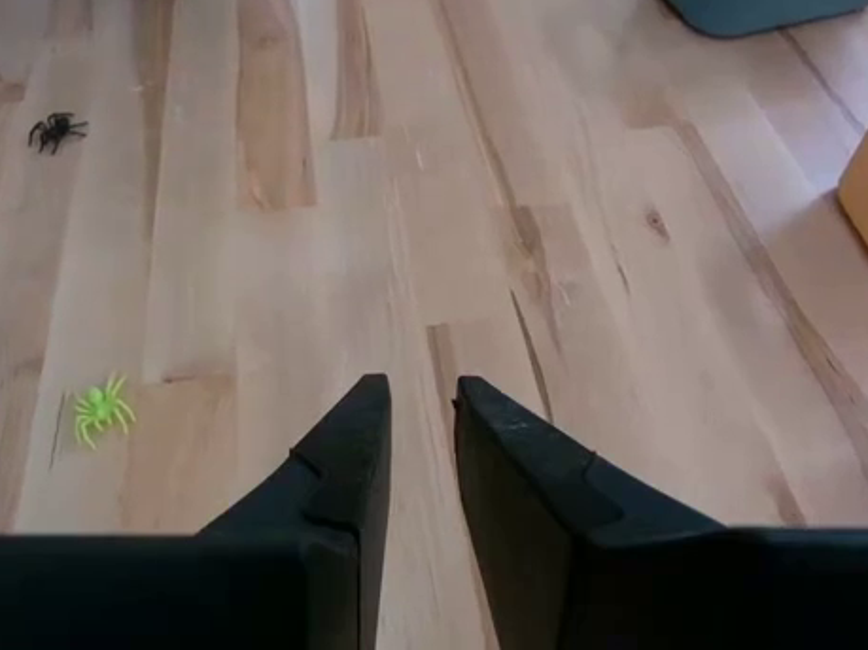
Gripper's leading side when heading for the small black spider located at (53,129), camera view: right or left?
left
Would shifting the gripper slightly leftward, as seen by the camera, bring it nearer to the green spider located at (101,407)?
yes
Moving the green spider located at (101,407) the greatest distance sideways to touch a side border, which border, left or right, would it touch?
right
